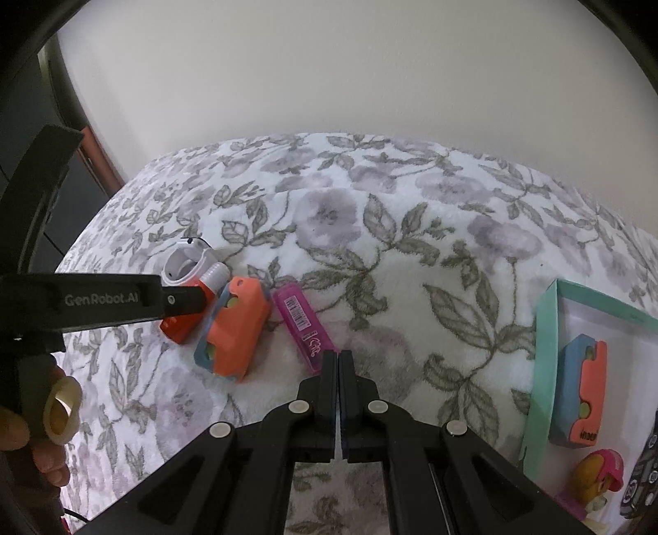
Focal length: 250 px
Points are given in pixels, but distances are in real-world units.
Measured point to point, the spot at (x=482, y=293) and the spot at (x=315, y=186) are 19.7 cm apart.
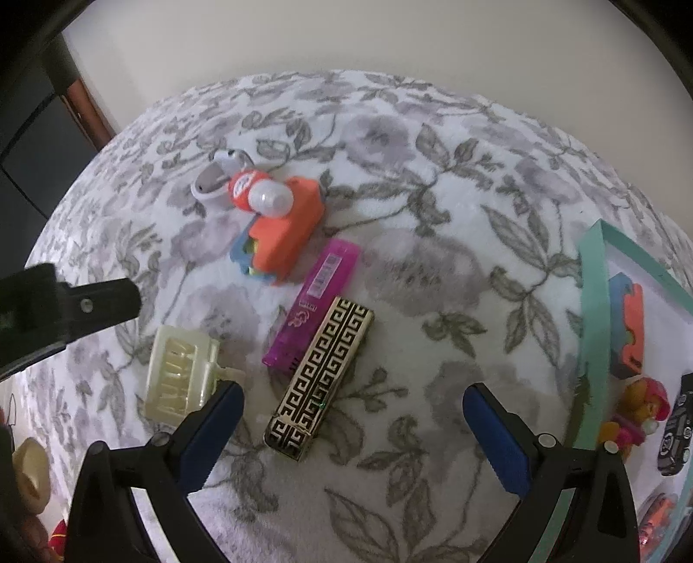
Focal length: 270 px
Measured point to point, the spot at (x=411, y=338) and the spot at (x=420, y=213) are 8.5 cm apart.
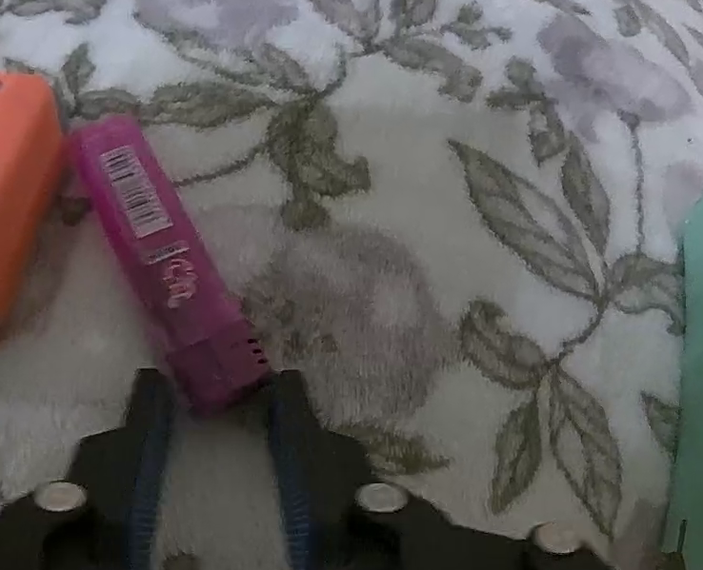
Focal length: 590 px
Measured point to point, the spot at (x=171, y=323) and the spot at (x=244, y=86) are 8.1 cm apart.
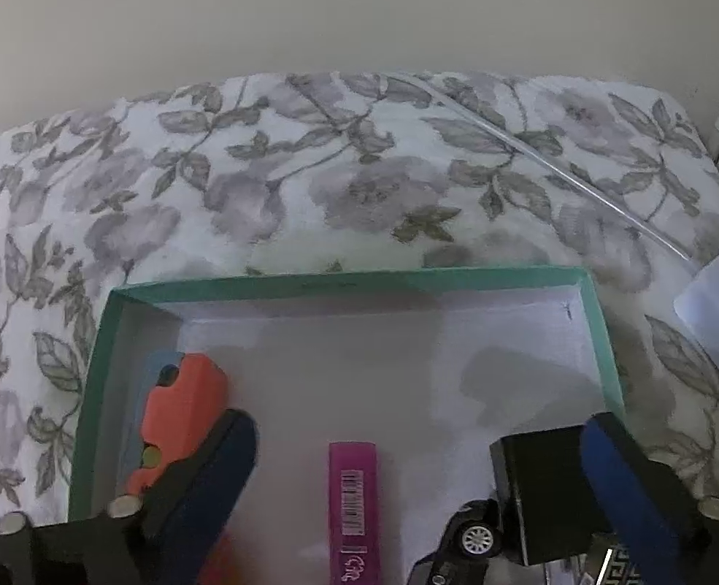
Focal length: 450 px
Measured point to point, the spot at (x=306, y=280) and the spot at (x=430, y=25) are 23.6 cm apart.
